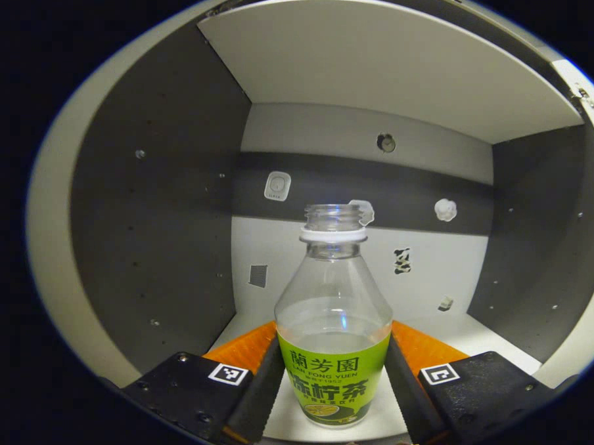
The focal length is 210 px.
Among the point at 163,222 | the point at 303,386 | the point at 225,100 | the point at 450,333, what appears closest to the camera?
the point at 303,386

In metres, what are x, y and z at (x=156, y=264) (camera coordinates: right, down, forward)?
(-0.123, 0.038, 0.148)

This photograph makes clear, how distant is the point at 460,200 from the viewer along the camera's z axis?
289 mm

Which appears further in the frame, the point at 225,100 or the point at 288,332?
the point at 225,100

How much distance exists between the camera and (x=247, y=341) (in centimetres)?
10.5

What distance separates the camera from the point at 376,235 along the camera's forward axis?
0.303 m

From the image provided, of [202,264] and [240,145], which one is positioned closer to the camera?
[202,264]

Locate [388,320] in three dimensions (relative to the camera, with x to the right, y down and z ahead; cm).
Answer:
(4.6, 5.9, 9.1)

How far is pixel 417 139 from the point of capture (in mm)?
283

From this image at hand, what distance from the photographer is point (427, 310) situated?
1.036ft

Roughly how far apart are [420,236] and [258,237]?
0.258 m

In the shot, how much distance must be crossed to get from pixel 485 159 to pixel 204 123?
18.91 inches

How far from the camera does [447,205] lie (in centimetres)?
29.2

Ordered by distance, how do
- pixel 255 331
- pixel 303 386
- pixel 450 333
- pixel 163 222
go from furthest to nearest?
pixel 450 333, pixel 163 222, pixel 255 331, pixel 303 386

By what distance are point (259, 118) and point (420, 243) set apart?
0.349m

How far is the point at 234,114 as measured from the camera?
0.254 metres

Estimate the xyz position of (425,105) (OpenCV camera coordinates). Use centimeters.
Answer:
(18.6, -21.1, 23.2)

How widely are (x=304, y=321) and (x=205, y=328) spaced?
0.212 meters

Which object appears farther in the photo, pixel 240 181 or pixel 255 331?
pixel 240 181

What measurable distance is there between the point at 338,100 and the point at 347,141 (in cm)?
8.2

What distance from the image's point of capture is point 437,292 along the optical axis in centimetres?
31.0

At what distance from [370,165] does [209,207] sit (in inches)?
9.25

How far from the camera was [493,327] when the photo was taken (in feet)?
0.695
